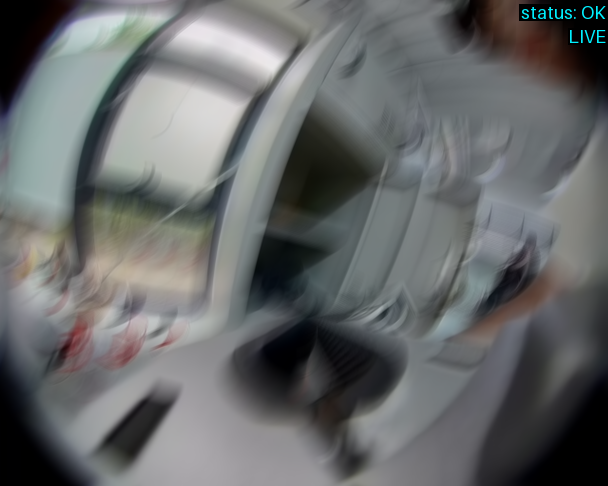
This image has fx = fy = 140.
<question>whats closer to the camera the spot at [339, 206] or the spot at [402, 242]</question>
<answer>The spot at [402, 242].</answer>
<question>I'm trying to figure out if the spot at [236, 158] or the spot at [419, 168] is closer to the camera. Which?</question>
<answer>The spot at [419, 168].</answer>
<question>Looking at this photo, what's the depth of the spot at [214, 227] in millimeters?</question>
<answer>Roughly 740 mm.</answer>
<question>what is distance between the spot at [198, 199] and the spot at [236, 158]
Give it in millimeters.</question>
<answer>Roughly 322 mm.</answer>
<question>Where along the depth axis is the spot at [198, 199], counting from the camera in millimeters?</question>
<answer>Roughly 690 mm.</answer>
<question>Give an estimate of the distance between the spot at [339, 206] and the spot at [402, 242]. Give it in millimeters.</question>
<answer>Roughly 221 mm.</answer>
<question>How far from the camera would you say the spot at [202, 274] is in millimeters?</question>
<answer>Roughly 757 mm.</answer>
